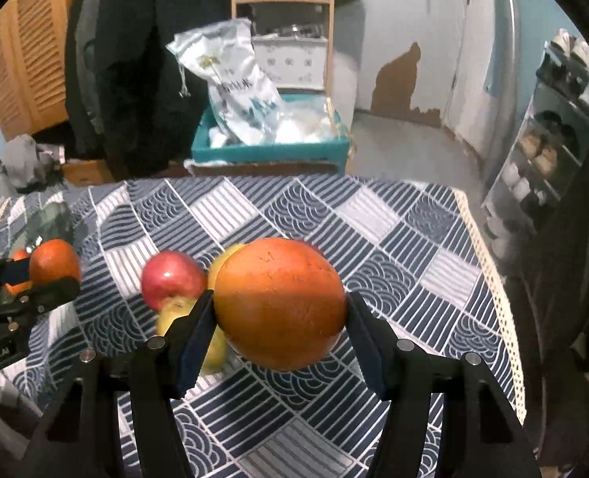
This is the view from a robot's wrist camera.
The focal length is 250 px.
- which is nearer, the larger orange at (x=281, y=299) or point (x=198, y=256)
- the larger orange at (x=281, y=299)
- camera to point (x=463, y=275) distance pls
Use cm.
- 27.4 centimetres
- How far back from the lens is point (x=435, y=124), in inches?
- 57.6 inches
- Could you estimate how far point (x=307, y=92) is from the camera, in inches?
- 26.2 inches
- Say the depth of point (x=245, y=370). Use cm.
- 21.9 centimetres
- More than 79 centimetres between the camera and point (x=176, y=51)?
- no
